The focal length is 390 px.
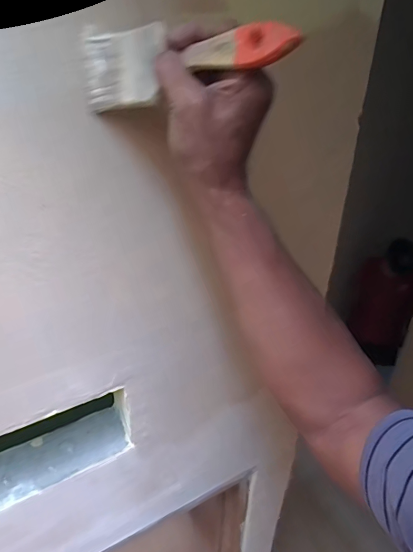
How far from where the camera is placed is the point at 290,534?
7.348 feet

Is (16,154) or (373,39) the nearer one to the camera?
(16,154)

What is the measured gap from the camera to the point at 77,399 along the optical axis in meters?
0.531

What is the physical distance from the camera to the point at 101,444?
2.126ft

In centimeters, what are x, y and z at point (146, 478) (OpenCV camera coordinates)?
(-10.7, 35.9, 68.6)

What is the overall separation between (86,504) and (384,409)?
538 millimetres

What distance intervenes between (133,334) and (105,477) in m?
0.279

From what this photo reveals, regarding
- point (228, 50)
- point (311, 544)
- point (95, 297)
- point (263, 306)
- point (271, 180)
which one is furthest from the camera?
point (311, 544)

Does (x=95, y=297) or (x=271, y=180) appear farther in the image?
(x=271, y=180)

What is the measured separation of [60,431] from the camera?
26.58 inches

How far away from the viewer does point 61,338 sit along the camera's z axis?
1.583 feet

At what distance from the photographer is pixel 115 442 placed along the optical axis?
64.7 cm

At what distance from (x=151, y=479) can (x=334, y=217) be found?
0.557m

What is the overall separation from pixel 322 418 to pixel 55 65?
38.4 cm

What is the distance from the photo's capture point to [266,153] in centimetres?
62.7

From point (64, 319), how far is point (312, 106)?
0.442 metres

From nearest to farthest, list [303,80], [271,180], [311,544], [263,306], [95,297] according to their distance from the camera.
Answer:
[263,306] → [95,297] → [303,80] → [271,180] → [311,544]

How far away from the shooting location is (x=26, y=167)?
36.5 centimetres

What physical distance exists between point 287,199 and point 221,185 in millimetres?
368

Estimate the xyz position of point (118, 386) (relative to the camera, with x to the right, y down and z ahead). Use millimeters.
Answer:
(-126, 158, 556)

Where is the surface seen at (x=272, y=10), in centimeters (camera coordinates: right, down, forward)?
(8.7, -35.1, 51.3)

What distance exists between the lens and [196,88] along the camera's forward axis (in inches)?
11.15

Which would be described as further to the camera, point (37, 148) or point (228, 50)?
point (37, 148)
